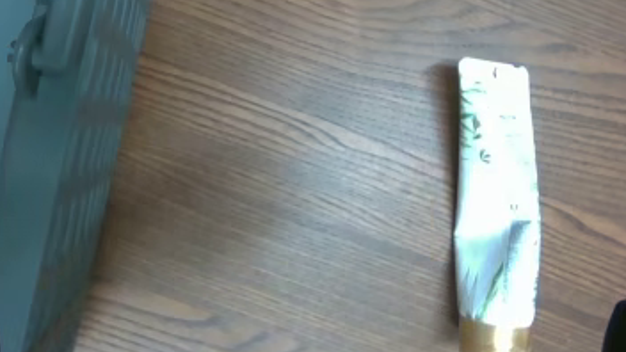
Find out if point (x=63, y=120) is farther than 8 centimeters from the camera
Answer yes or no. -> Yes.
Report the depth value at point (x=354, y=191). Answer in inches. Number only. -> 17.2
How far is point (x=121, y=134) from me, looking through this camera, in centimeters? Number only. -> 41.7
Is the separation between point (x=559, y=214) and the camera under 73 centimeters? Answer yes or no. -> Yes.
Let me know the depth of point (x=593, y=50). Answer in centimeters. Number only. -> 45.2
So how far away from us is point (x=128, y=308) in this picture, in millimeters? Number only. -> 426
